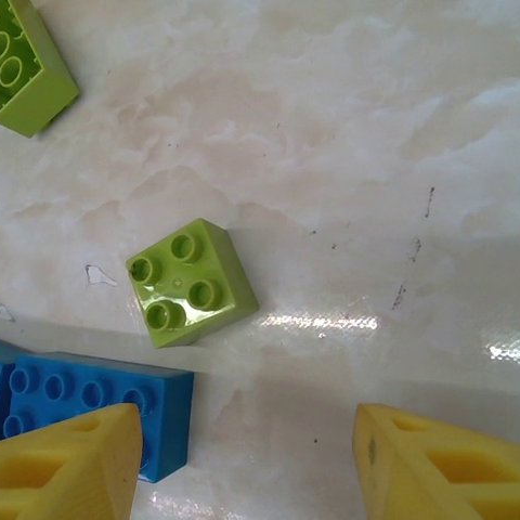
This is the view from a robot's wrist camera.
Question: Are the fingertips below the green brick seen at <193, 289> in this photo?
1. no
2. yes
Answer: 2

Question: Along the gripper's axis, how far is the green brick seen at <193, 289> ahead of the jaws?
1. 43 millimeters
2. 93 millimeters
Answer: 1

